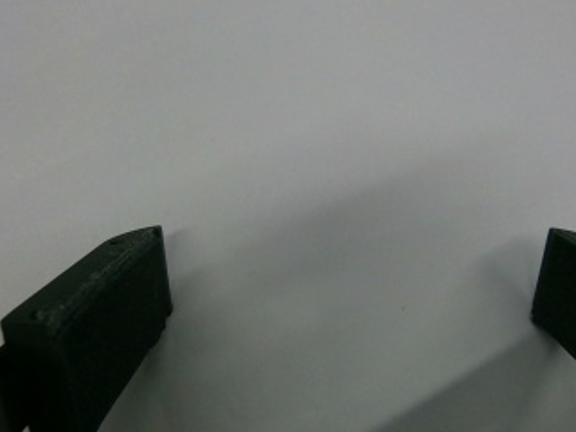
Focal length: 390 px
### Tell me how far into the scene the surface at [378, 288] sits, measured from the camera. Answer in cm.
Around 10.3cm.

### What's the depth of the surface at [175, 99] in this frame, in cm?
Roughly 13.9cm.

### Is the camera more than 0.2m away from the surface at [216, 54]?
Nope

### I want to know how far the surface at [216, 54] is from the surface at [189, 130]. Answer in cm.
Approximately 3.6cm.

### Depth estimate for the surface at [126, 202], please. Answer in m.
0.122m or so.

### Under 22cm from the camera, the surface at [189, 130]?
Yep

